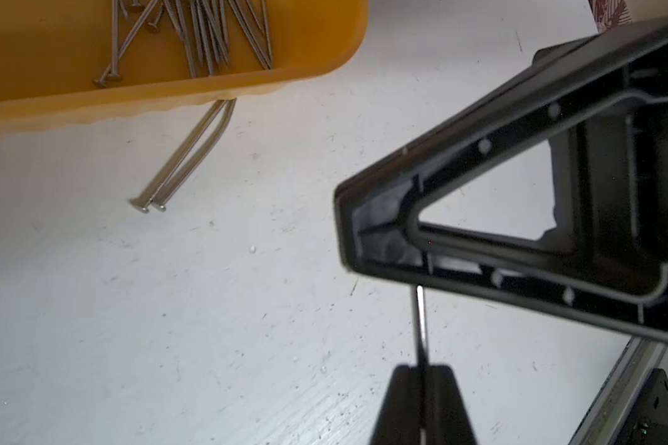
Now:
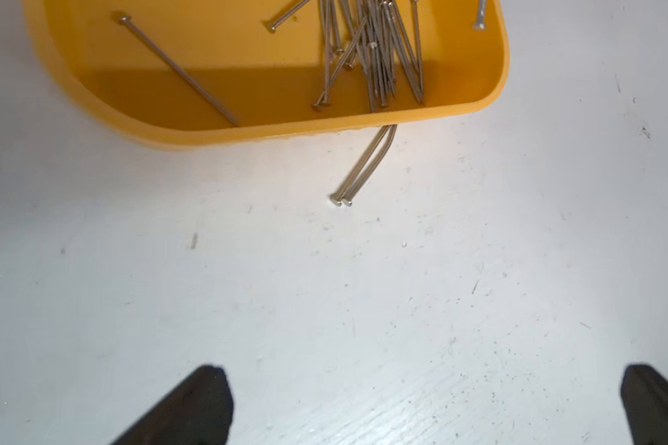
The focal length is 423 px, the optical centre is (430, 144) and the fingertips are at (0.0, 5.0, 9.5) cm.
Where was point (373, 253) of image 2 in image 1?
[206, 267]
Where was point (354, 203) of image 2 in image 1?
[171, 206]
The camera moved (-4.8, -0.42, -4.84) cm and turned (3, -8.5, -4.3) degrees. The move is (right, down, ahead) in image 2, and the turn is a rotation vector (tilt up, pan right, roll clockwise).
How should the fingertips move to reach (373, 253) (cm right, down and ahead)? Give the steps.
Match in image 1: (206, 267)
Lens distortion: small
With the camera's turn undone = (206, 267) rotated by (-3, 8.5, 4.3) degrees = (270, 268)
Parallax in x = 270 - 373 = -103 px
Pixels from centre = 270 - 430 = -160 px
Depth = (focal length · move right - pixels from centre · move ahead) / parallax = (423 · (-4.8) - (-160) · (-4.84)) / (-103) = (-2030.4 - 774.4) / (-103) = -2804.8 / (-103) = 27.2 cm
Right of the camera ≈ -3.7 cm
Down from the camera ≈ 6.6 cm
Offset = (right, down, depth) - fingertips = (-3.7, 6.6, 27.2) - (0.0, 5.0, 9.5) = (-3.7, 1.6, 17.7) cm
Between the fingers? no
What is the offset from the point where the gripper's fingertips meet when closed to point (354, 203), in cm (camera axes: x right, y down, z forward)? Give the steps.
Match in image 1: (171, 206)
Lens distortion: small
With the camera's turn undone = (171, 206) rotated by (-3, 8.5, 4.3) degrees = (245, 207)
Parallax in x = 245 - 354 = -109 px
Pixels from centre = 245 - 430 = -185 px
Depth = (focal length · move right - pixels from centre · move ahead) / parallax = (423 · (-4.8) - (-185) · (-4.84)) / (-109) = (-2030.4 - 895.4) / (-109) = -2925.8 / (-109) = 26.8 cm
Right of the camera ≈ -4.8 cm
Down from the camera ≈ 3.5 cm
Offset = (right, down, depth) - fingertips = (-4.8, 3.5, 26.8) - (0.0, 5.0, 9.5) = (-4.8, -1.5, 17.3) cm
Between the fingers? no
